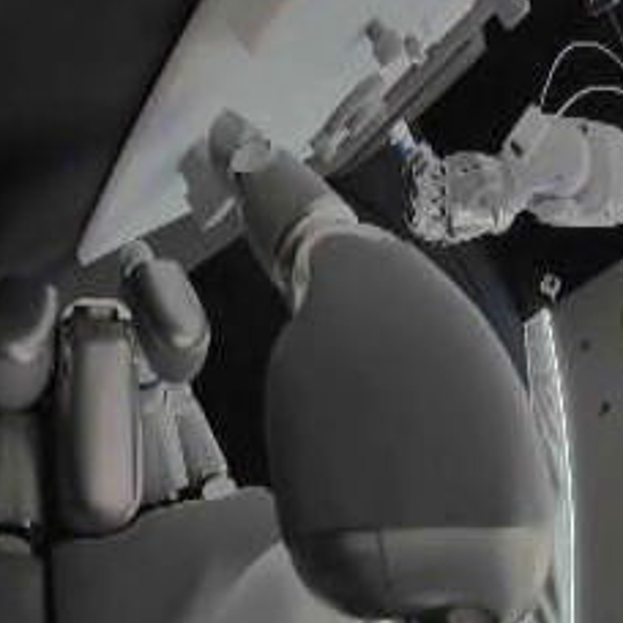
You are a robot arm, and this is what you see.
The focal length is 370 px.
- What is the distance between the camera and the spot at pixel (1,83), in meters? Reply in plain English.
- The depth of the spot at pixel (1,83) is 0.05 meters.
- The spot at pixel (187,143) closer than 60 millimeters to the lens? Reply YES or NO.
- NO.
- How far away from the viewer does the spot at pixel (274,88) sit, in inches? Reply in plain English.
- The depth of the spot at pixel (274,88) is 6 inches.
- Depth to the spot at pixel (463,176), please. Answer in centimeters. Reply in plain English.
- The camera is separated from the spot at pixel (463,176) by 40 centimeters.
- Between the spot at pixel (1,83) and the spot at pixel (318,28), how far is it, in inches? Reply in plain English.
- A string stretched from the spot at pixel (318,28) to the spot at pixel (1,83) would measure 4 inches.
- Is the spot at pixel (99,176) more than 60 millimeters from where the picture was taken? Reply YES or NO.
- YES.
